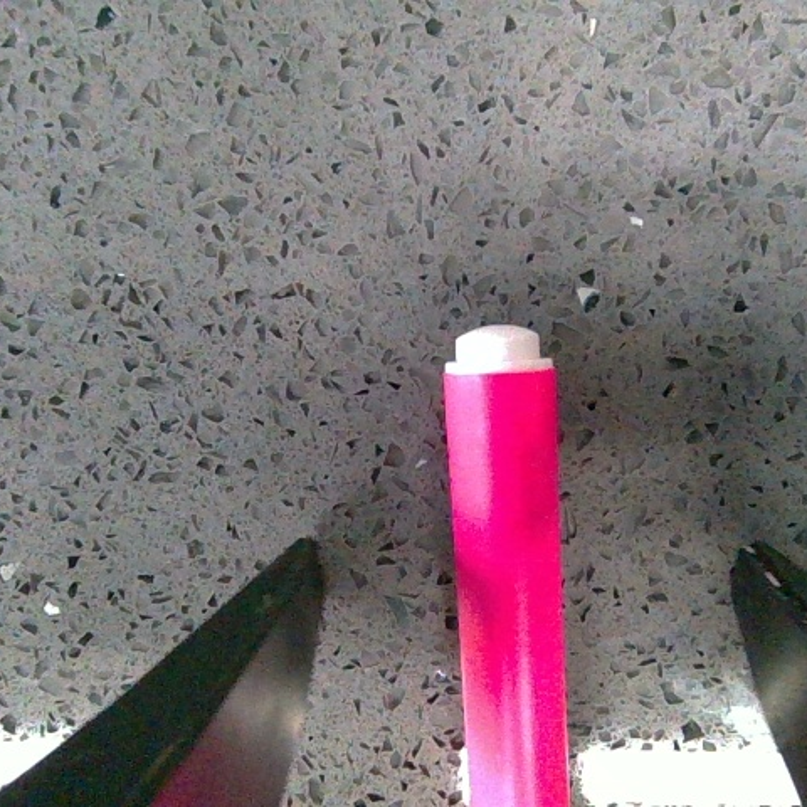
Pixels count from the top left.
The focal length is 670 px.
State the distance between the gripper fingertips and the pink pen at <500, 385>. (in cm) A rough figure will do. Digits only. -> 3
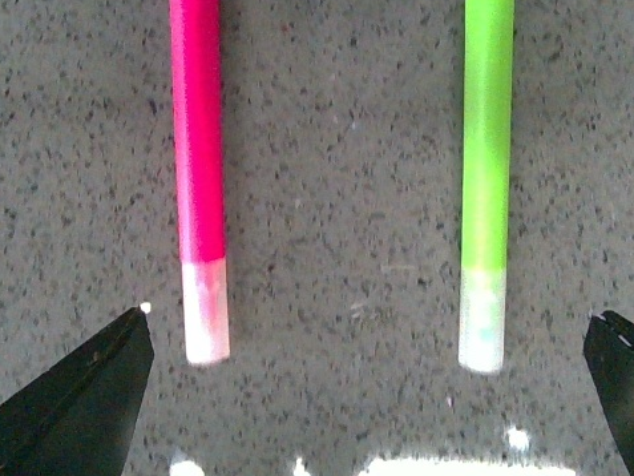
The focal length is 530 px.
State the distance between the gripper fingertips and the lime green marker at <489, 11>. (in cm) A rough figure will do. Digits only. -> 12
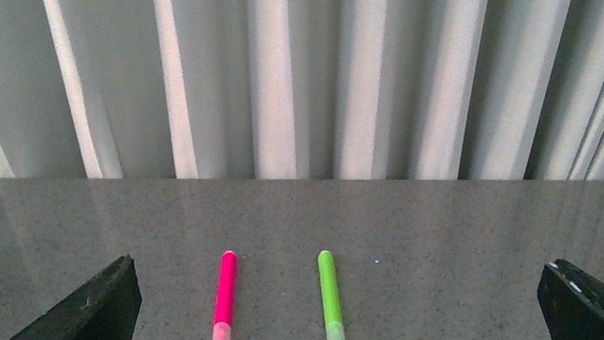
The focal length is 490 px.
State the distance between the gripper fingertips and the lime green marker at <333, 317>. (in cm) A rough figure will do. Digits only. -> 35
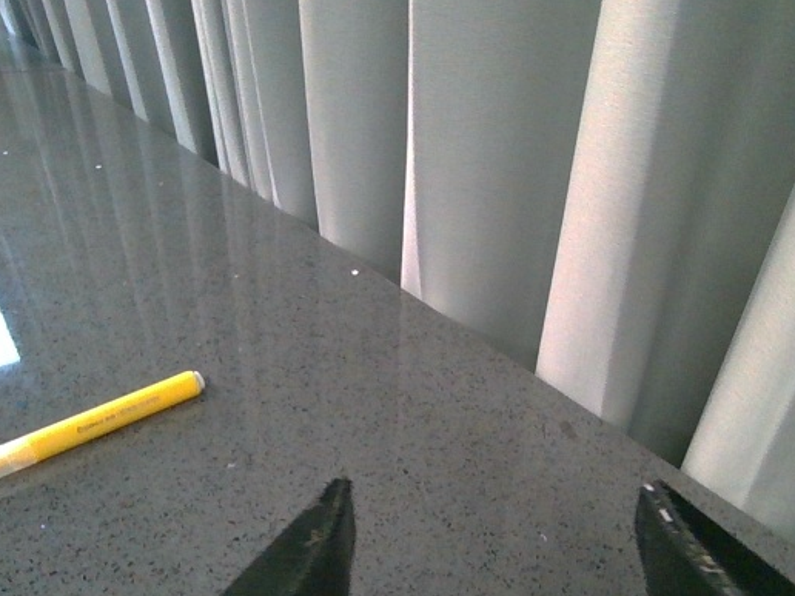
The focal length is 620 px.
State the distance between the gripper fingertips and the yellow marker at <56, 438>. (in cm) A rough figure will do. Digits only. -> 32
